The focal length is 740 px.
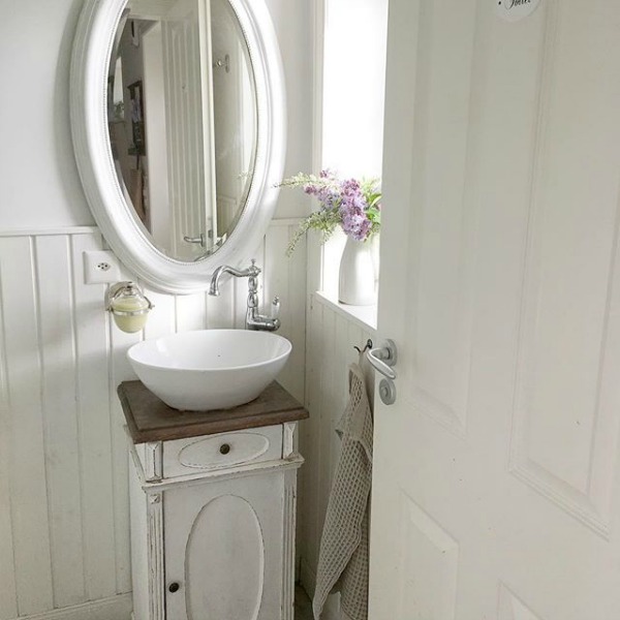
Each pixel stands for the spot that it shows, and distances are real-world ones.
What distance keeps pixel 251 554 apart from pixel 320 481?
1.14ft

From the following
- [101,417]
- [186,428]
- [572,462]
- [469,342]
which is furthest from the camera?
[101,417]

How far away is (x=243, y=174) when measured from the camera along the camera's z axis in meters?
2.07

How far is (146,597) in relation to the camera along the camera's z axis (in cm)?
191

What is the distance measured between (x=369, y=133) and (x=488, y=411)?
1.24 metres

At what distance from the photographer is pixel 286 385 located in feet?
7.42

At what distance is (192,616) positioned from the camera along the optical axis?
6.20ft

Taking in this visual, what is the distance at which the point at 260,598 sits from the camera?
1.96 metres

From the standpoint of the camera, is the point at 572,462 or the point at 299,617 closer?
the point at 572,462

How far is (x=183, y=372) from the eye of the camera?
1.69m

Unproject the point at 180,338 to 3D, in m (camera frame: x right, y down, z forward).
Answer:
(-0.36, 0.08, 2.02)

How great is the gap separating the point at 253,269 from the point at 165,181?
34cm

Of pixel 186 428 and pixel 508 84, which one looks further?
pixel 186 428

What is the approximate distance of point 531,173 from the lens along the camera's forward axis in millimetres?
938

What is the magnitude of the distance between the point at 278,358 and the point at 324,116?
2.33 feet

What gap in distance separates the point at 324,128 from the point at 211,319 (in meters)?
0.63

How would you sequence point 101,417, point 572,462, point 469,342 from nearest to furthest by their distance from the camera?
point 572,462 → point 469,342 → point 101,417

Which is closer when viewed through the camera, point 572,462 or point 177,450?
point 572,462

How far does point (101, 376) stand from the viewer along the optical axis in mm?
2018

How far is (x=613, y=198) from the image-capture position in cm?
81

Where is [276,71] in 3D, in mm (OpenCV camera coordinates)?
(-92, -654, 2023)

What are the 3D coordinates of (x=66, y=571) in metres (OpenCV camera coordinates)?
(-0.69, 0.74, 2.09)

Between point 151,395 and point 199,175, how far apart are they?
0.61 m
